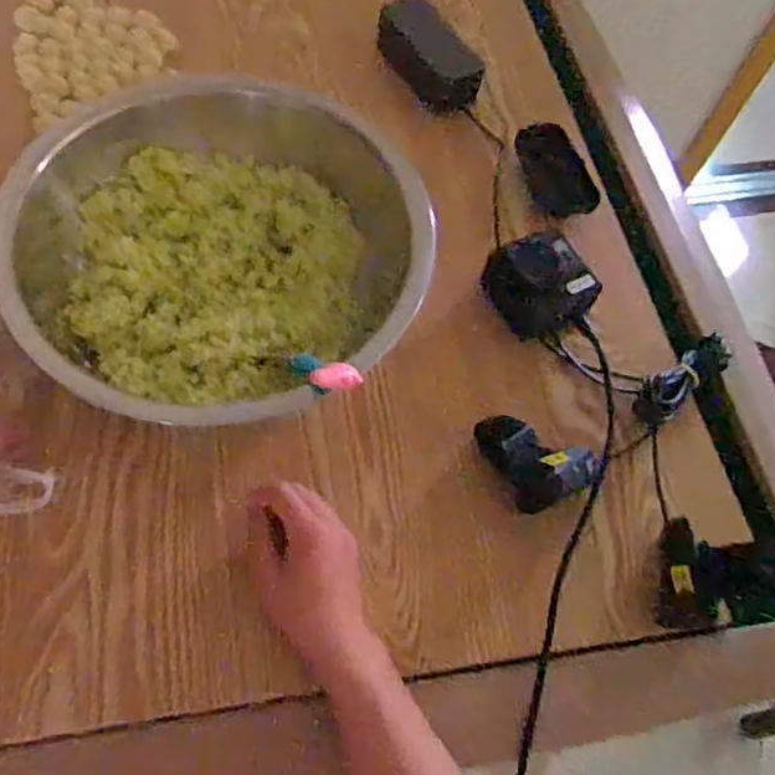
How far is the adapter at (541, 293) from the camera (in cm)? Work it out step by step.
Endpoints: (499, 245), (564, 333)
Actual size ≈ 9.7 cm
Size in the image = √((564 − 499)² + (333 − 245)²) = 109 px
Focal length ≈ 720 px
Depth = focal length × actual size / size in the image = 720 × 9.7 / 109 = 64.1 cm
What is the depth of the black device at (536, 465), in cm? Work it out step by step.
Endpoints: (473, 430), (595, 482)
Actual size ≈ 10.3 cm
Size in the image = √((595 − 473)² + (482 − 430)²) = 133 px
Depth = focal length × actual size / size in the image = 720 × 10.3 / 133 = 55.8 cm
